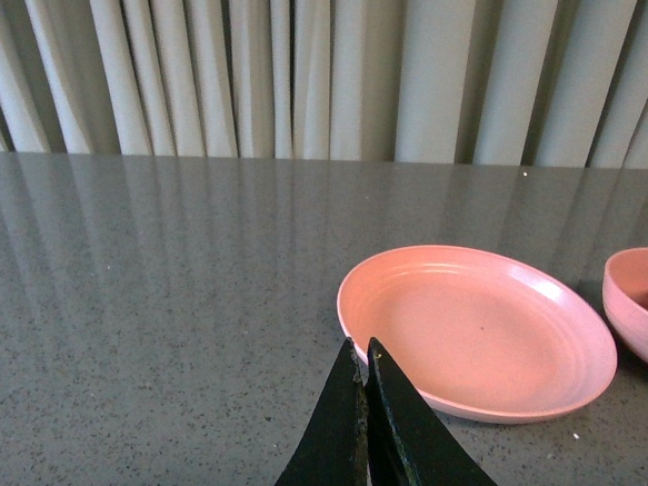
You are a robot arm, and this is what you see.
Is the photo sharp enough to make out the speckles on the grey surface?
Yes, the small dark speckles on the surface can be seen.
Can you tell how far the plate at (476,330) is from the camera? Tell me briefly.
Around 34.8 centimeters.
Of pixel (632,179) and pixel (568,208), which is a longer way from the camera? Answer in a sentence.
Pixel (632,179) sits farther back.
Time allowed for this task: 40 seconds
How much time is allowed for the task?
The time allowed is 40 seconds.
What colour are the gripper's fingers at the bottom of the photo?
Black or very dark
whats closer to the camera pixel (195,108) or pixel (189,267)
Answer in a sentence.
I'd say pixel (189,267).
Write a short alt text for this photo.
A gripper reaches towards a pink plate on a speckled grey surface, with pale curtains behind.
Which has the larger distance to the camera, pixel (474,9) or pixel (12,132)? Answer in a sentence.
Pixel (12,132) is deeper.
